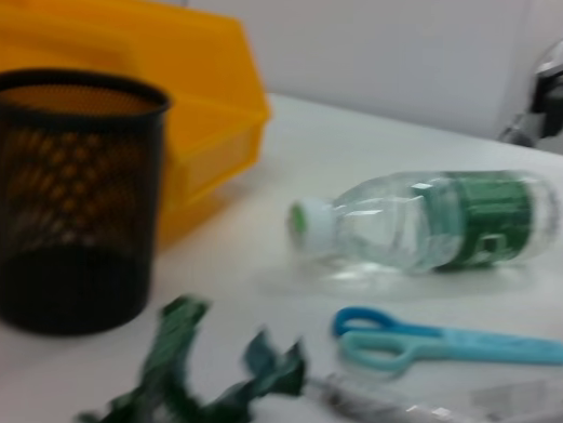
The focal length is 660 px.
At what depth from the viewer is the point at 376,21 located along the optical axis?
0.756 m

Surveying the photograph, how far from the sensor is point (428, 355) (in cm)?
31.8

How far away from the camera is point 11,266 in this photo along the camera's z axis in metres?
0.287

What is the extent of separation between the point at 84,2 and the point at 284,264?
0.257m

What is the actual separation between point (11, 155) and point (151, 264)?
0.087m

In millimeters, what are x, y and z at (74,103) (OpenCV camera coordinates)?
(-102, -53, 326)

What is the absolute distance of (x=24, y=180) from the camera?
10.57 inches

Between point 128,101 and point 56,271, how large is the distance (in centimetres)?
9.3

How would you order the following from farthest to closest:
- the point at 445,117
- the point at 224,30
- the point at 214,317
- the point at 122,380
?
the point at 445,117
the point at 224,30
the point at 214,317
the point at 122,380

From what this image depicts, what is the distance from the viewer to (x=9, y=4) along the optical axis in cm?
49.0

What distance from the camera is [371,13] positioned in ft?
2.475

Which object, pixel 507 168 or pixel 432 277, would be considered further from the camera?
pixel 507 168

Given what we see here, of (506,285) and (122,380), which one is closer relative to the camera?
(122,380)

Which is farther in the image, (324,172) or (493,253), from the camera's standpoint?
(324,172)

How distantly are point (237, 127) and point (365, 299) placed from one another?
0.141 metres

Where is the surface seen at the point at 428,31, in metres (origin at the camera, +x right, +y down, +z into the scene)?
(0.164, -0.201, 0.744)

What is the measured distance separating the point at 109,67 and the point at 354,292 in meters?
0.182

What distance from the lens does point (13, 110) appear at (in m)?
0.257

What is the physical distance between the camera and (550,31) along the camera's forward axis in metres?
2.261

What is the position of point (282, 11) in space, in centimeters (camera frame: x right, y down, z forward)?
(0.1, -23.7, 78.4)

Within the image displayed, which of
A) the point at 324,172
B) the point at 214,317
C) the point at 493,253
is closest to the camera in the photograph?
the point at 214,317

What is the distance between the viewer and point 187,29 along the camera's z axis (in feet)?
1.529

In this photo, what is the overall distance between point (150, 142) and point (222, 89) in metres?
0.195
